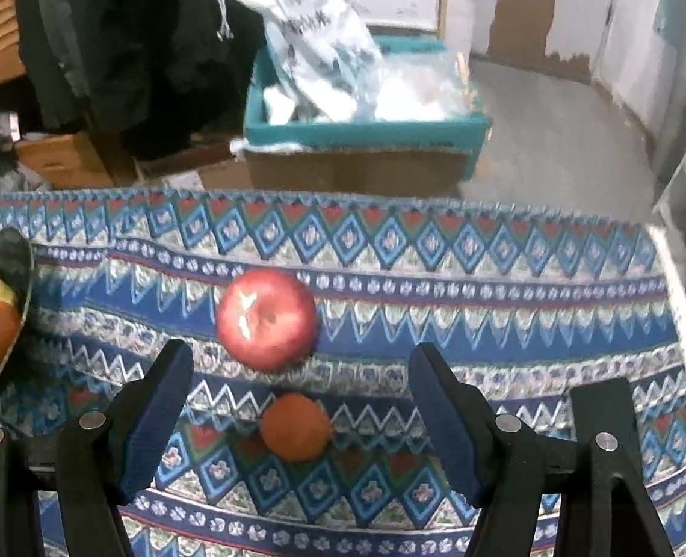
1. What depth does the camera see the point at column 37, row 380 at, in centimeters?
Around 24.4cm.
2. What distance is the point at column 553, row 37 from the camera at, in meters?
It's 1.187m away.
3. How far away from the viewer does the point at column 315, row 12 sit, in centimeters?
That's 47.6cm.
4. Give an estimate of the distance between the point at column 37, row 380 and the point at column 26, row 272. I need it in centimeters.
Approximately 14.7cm.
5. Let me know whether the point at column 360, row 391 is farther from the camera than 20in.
no
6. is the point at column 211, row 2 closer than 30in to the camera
yes
